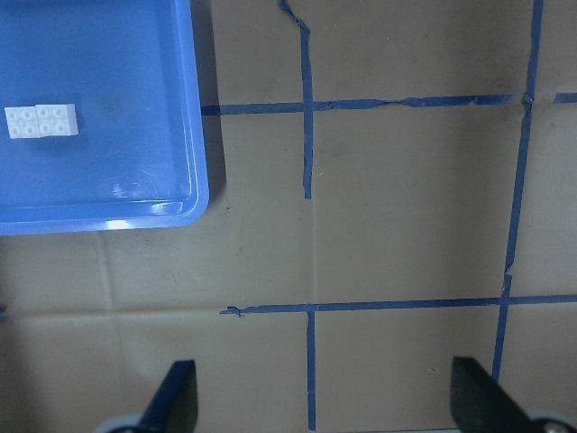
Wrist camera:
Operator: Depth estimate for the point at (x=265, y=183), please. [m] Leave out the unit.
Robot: 0.474
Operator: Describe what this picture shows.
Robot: A top-down view of a brownish surface marked with dark blue tape lines, with a blue tray holding small white blocks at the upper left and dark gripper fingers at the bottom edge.
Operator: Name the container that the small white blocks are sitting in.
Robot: the blue tray
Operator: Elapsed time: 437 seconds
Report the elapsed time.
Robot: 437 seconds
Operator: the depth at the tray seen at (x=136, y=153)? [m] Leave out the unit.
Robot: 0.464
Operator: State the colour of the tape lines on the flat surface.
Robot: dark blue
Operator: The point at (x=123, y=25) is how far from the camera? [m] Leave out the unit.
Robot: 0.429
